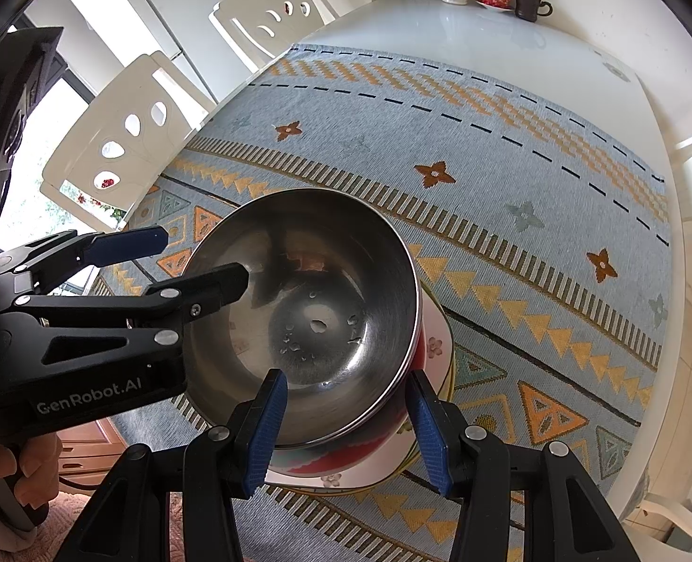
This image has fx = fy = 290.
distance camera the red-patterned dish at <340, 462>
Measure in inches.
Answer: 4.4 inches
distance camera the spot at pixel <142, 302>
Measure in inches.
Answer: 3.2 inches
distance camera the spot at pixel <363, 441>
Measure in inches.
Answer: 4.5 inches
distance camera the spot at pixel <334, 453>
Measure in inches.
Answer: 4.5 inches
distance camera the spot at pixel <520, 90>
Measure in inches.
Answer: 12.2 inches
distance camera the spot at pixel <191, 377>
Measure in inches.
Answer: 4.9 inches
